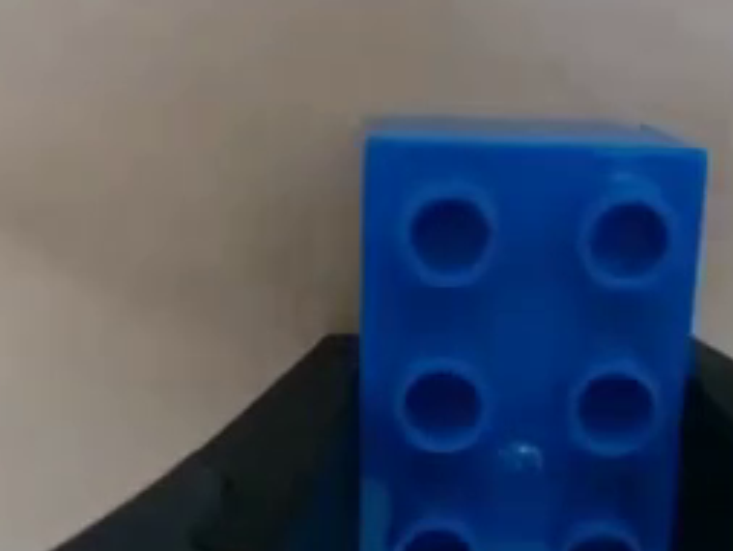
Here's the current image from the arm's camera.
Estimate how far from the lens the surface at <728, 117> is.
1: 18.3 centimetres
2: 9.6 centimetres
2: 9.6 centimetres
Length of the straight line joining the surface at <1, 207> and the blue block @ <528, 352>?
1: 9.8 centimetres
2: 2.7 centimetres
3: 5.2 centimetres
3: 5.2 centimetres
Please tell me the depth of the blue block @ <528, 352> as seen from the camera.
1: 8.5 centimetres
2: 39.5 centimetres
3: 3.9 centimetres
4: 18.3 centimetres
1: 8.5 centimetres
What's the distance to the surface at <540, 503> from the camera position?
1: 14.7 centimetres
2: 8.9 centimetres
2: 8.9 centimetres
